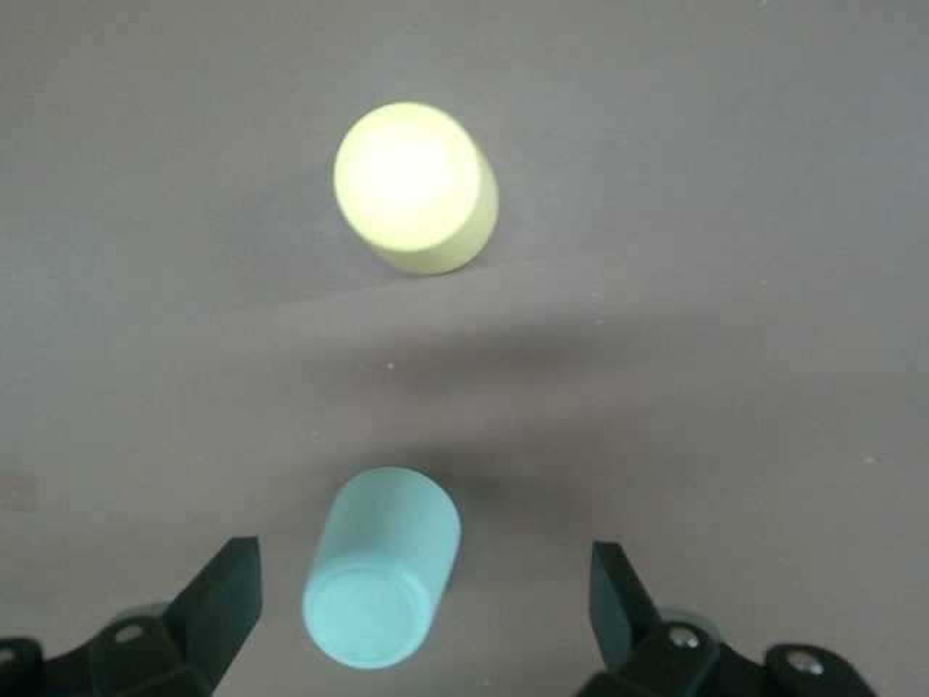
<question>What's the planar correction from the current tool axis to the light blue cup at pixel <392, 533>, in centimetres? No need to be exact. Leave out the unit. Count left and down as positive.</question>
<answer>2, 4</answer>
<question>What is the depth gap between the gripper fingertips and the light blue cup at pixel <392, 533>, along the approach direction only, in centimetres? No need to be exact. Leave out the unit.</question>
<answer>9</answer>
